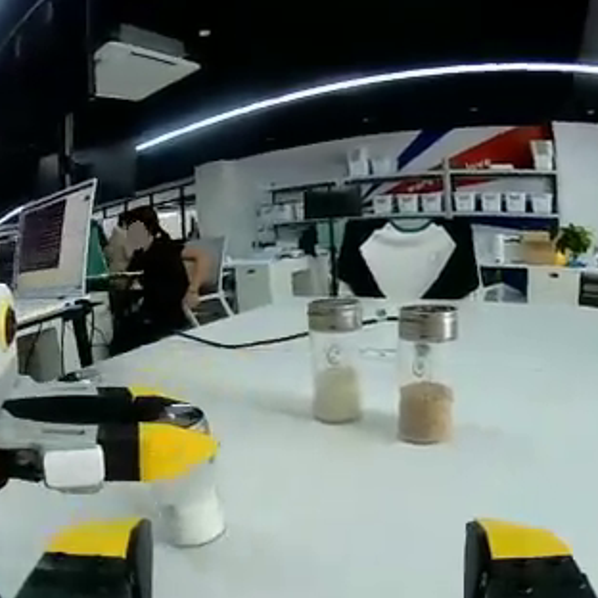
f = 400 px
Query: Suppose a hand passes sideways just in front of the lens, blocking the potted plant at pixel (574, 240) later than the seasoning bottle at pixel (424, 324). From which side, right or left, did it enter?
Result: Left.
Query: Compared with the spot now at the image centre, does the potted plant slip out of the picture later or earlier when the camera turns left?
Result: Earlier.
